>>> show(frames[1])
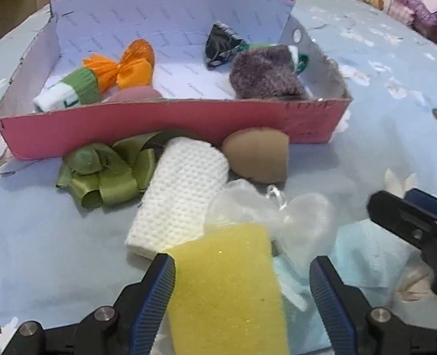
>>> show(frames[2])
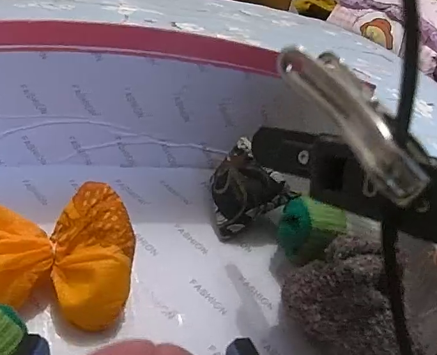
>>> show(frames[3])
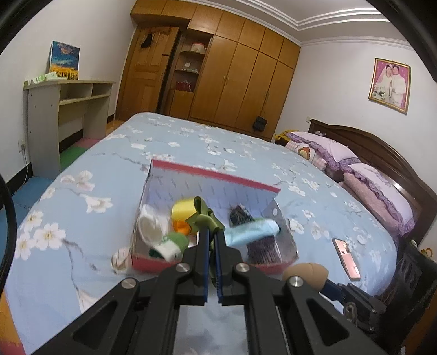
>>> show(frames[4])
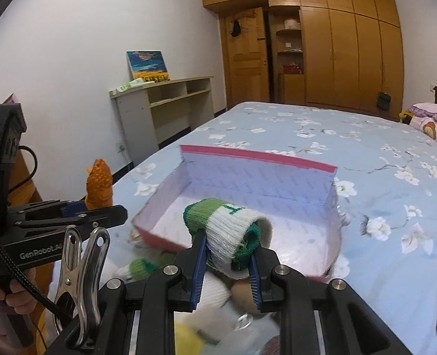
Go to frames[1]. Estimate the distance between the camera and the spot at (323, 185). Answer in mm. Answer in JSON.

{"value_mm": 204}

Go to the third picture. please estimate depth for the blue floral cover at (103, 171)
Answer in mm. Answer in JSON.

{"value_mm": 371}

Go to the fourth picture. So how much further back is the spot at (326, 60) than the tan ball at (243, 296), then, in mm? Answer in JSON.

{"value_mm": 1770}

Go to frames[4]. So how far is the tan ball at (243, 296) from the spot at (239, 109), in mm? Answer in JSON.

{"value_mm": 1141}

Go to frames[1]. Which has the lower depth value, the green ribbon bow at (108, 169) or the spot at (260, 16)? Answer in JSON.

{"value": "green ribbon bow at (108, 169)"}

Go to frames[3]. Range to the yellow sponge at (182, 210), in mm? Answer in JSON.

{"value_mm": 274}

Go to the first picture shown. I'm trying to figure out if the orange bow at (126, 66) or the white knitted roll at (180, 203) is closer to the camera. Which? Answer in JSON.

{"value": "white knitted roll"}

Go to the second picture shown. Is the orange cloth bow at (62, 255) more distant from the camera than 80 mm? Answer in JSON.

{"value": true}

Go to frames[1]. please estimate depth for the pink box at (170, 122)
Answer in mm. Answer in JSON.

{"value_mm": 179}

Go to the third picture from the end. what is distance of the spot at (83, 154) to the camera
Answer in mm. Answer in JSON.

{"value_mm": 219}

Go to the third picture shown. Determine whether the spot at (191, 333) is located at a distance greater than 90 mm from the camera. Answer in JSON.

{"value": true}

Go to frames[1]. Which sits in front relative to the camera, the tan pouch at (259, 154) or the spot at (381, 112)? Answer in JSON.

{"value": "tan pouch at (259, 154)"}

